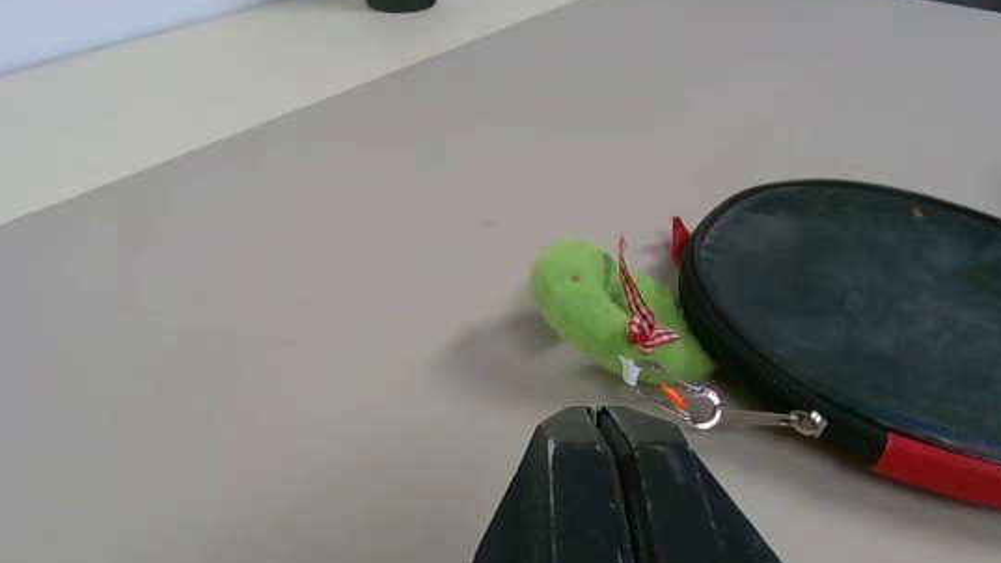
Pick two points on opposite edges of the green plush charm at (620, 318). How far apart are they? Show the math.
Actual size ~ 6.5 cm
Endpoints: (551, 244), (673, 375)
Size in the image = sqrt((673 - 551)**2 + (375 - 244)**2) = 179 px
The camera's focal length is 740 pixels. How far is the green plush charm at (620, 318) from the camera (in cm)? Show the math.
Depth = focal length * actual size / size in the image = 740 * 6.5 / 179 = 26.9 cm
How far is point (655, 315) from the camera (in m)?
0.259
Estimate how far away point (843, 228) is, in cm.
29.5
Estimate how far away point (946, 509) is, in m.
0.230
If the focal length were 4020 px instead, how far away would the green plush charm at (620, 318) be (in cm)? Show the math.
Depth = focal length * actual size / size in the image = 4020 * 6.5 / 179 = 146.0 cm
